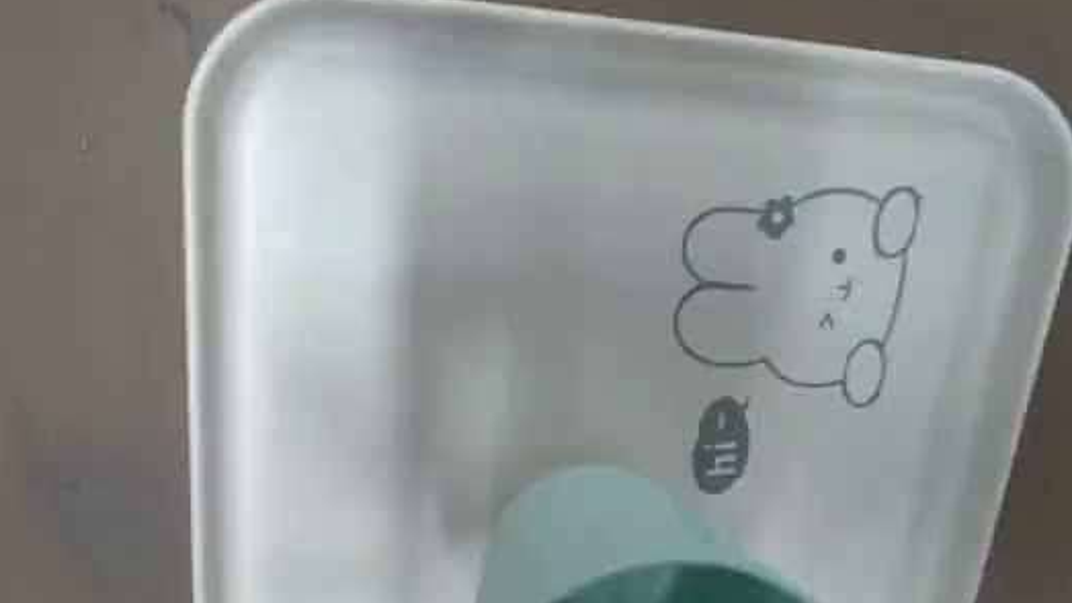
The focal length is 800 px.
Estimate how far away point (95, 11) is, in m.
0.180
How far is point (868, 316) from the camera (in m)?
0.215
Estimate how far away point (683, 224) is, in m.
0.204
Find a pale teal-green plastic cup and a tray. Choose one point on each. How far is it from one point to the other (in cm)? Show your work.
Pale teal-green plastic cup: pixel (656, 597), depth ≈ 21.4 cm
Tray: pixel (503, 247), depth ≈ 20.1 cm
Offset across the image ≈ 10.1 cm
Depth offset = 21.4 - 20.1 = 1.3 cm
Straight-line distance = √(offset across the image² + depth offset²) = √(10.1² + 1.3²) = 10.2 cm
